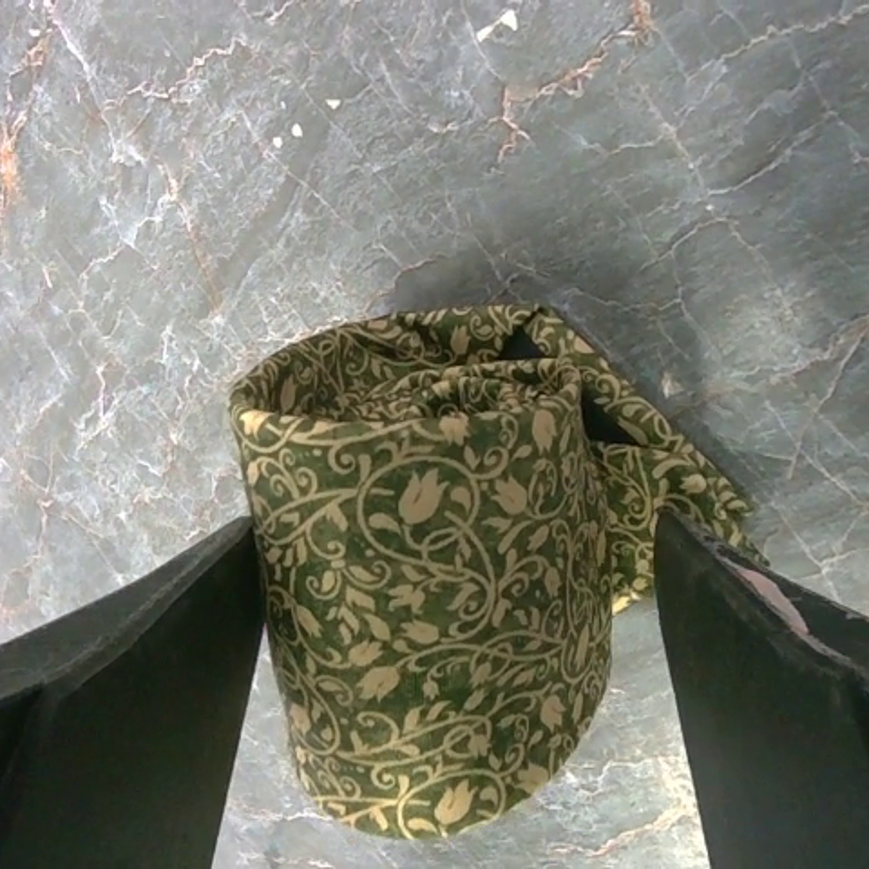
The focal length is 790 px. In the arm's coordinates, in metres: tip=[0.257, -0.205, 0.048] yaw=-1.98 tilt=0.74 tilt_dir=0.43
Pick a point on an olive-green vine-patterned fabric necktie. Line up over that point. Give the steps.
Olive-green vine-patterned fabric necktie: pixel (464, 466)
Spot straight below the gripper: (458, 534)
Error right in the image ≈ 0.015 m
Error up in the image ≈ 0.027 m
Image right, in the arm's axes = (cos(yaw), sin(yaw)) = (cos(-1.98), sin(-1.98)) = (-0.398, -0.917)
Image up, in the arm's axes = (-sin(yaw), cos(yaw)) = (0.917, -0.398)
Move = error right × image right + error up × image up = 0.015 × (-0.398, -0.917) + 0.027 × (0.917, -0.398) = (0.019, -0.025) m
New position = tip + move = (0.257, -0.205) + (0.019, -0.025) = (0.276, -0.230) m
Distance to move = √(0.019² + (-0.025)²) = 0.031 m
Lined up already (within 0.02 m)? 0.031 ≥ 0.02, so no
